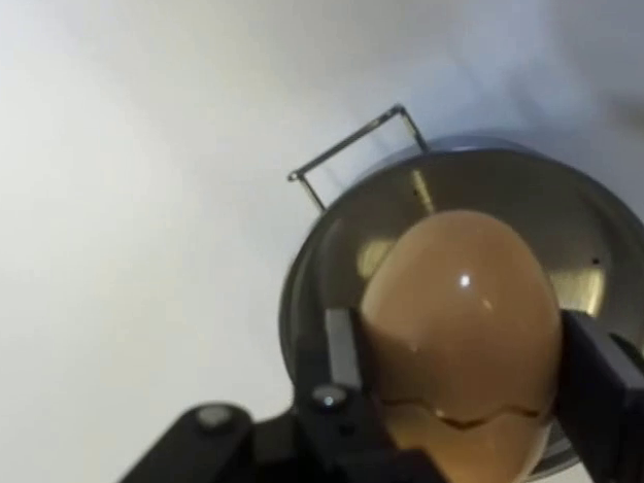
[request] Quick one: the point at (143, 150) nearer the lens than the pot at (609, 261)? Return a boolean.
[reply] false
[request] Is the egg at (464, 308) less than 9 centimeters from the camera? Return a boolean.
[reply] false
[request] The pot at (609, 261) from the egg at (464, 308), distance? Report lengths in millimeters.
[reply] 61 millimeters
